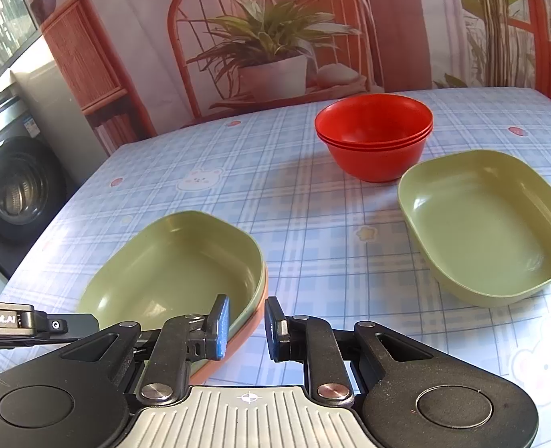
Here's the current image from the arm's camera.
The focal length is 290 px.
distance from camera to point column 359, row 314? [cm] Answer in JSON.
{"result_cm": 19.4}
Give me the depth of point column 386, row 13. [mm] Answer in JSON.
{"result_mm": 451}
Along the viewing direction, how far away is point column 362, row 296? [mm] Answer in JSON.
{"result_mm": 203}
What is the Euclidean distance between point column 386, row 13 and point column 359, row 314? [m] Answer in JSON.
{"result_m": 0.566}
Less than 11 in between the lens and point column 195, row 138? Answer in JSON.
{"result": false}
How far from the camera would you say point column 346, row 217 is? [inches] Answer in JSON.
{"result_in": 10.5}
